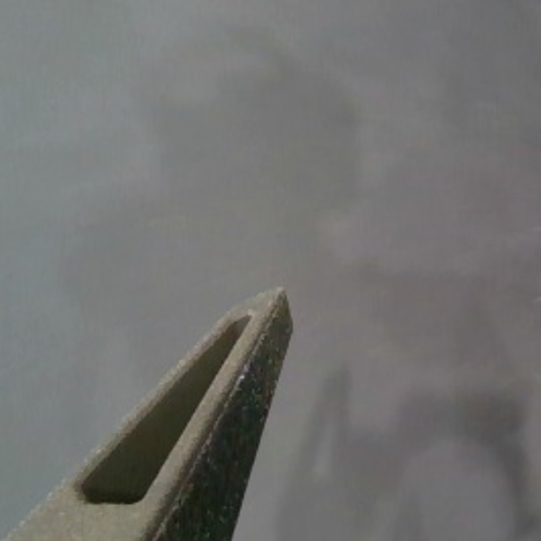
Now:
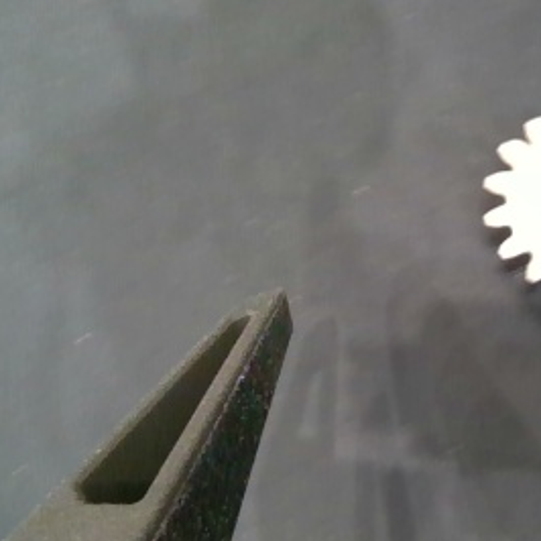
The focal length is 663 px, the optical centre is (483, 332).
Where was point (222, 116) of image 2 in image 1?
[389, 40]
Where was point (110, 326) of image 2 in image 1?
[293, 179]
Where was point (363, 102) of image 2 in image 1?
[491, 41]
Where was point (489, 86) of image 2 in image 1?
out of view
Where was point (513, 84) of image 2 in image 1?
out of view
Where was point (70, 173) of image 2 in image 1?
[274, 68]
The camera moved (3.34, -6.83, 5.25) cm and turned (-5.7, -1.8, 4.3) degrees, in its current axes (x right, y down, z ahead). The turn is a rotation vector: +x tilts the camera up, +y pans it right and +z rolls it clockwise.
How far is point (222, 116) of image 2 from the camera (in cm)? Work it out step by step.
In image 1: (389, 40)
Lens distortion: small
Without the rotation = (389, 40) rotated by (5.7, 1.8, -4.3) degrees = (381, -33)
Shift in x = 381 − 222 = 159 px
Pixels from centre = 381 − 483 = -102 px
Depth = (focal length × move right − pixels from centre × move ahead) / shift = (663 × 3.34 − (-102) × 5.25) / 159 = (2214.42 − (-535.5)) / 159 = 2749.92 / 159 = 17.3 cm
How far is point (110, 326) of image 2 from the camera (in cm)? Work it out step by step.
In image 1: (293, 179)
Lens distortion: small
Without the rotation = (293, 179) rotated by (5.7, 1.8, -4.3) degrees = (297, 124)
Shift in y = 124 − 326 = -202 px
Pixels from centre = 124 − 332 = -208 px
Depth = (focal length × move down − pixels from centre × move ahead) / shift = (663 × (-6.83) − (-208) × 5.25) / (-202) = (-4528.29 − (-1092)) / (-202) = -3436.29 / (-202) = 17.0 cm
